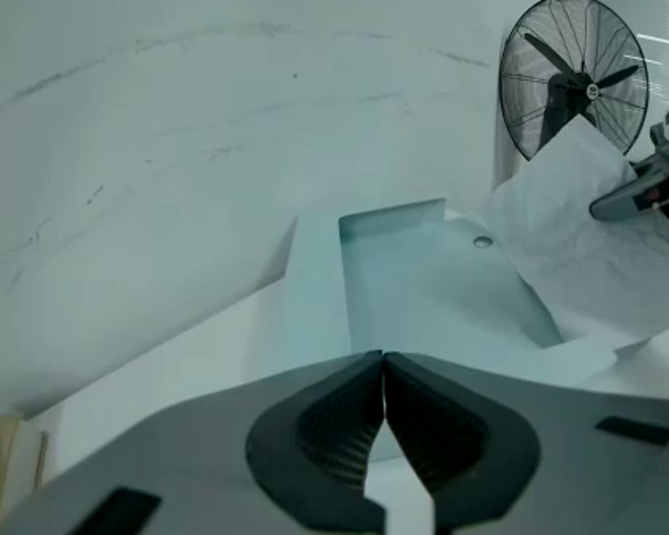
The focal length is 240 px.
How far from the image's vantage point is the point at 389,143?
41.3 centimetres

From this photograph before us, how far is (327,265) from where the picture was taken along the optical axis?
0.793 ft

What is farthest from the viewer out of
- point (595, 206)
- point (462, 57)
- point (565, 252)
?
point (462, 57)

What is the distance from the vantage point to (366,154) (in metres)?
0.396

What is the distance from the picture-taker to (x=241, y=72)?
0.760 feet

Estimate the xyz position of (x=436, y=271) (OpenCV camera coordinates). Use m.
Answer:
(0.131, 0.008, 0.292)

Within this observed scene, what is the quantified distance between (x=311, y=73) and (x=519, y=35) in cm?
87.1

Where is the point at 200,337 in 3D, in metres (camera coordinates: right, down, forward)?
(-0.168, 0.090, 0.291)

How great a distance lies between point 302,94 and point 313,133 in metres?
0.059

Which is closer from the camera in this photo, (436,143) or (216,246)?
(216,246)

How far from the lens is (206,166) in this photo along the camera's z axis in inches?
10.52

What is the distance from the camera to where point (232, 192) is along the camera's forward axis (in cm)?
29.9

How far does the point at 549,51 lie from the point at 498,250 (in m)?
0.901

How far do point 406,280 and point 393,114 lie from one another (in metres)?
0.327

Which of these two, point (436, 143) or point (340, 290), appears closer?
point (340, 290)

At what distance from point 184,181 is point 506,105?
1.033 metres

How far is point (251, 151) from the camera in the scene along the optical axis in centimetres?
28.8

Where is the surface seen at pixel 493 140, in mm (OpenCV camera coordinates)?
(596, -479, 696)

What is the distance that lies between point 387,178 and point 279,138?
23.8cm

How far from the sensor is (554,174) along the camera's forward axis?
21.2 centimetres

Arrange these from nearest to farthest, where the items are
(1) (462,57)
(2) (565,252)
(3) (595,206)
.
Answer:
(3) (595,206), (2) (565,252), (1) (462,57)

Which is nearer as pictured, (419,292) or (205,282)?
(419,292)

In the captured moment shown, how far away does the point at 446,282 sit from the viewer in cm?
27.4
